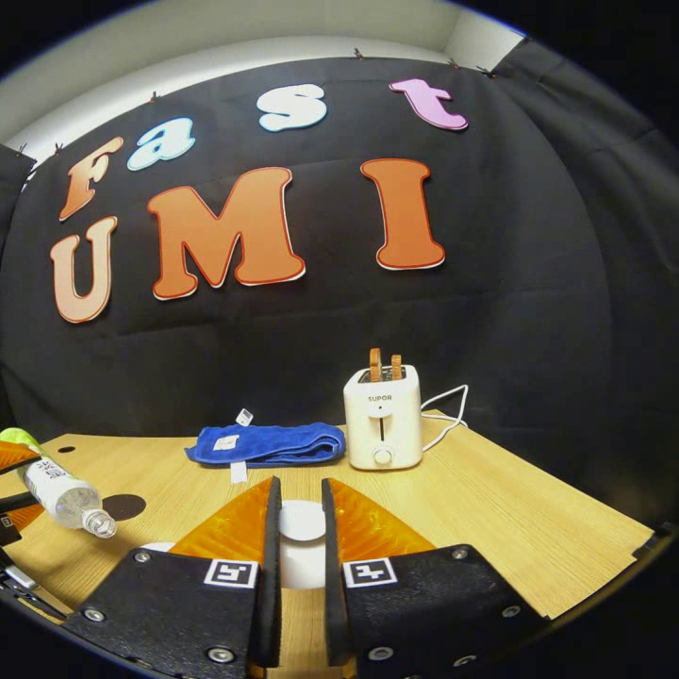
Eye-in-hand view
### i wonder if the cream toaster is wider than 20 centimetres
Nope.

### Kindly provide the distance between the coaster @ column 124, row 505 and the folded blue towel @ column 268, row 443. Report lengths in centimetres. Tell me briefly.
About 28.1 centimetres.

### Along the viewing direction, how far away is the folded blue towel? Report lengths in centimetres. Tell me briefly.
Roughly 51.2 centimetres from the viewpoint.

